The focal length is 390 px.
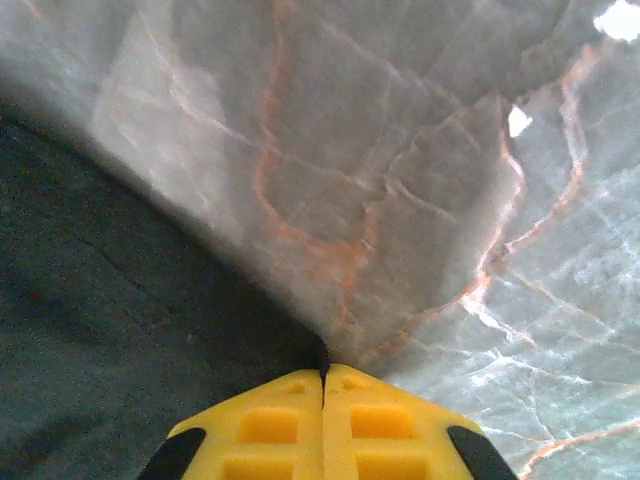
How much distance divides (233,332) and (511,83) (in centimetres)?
7.0

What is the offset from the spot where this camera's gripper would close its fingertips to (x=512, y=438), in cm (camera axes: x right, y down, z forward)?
(5.0, 1.9, 1.0)

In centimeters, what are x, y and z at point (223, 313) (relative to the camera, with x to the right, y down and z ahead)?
(-2.1, 1.6, 8.2)

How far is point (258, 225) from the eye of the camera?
0.222 ft

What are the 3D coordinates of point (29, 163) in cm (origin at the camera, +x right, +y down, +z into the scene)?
(-4.9, -1.2, 6.4)

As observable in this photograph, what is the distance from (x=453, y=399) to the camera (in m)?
0.10

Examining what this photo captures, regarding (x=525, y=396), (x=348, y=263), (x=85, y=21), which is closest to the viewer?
(x=85, y=21)

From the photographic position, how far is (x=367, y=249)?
69mm

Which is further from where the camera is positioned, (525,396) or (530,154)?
(525,396)

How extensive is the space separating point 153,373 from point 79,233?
40 millimetres

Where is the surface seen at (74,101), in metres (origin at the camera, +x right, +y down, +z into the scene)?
(-0.037, -0.020, 0.057)

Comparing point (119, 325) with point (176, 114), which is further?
point (119, 325)

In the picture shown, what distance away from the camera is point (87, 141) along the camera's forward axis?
0.198 feet

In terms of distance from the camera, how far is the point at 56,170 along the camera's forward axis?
65mm

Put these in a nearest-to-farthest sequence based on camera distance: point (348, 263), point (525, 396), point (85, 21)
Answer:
point (85, 21), point (348, 263), point (525, 396)

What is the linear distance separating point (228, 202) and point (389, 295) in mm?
35

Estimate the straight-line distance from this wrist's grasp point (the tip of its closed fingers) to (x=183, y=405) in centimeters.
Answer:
3.8

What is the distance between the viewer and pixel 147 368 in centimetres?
9.3

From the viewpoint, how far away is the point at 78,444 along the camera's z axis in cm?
11.2

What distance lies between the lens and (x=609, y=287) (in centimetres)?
7.1

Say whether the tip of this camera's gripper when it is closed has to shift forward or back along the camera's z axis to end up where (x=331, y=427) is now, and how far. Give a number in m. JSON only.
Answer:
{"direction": "back", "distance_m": 0.030}

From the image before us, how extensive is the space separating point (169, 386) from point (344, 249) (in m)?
0.06

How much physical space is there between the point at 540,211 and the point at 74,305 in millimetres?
92

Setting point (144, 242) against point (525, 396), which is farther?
point (525, 396)

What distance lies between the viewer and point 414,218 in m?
0.07

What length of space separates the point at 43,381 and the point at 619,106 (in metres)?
0.13

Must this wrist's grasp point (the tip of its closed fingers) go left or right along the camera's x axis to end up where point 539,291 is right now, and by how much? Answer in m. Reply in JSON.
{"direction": "right", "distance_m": 0.040}
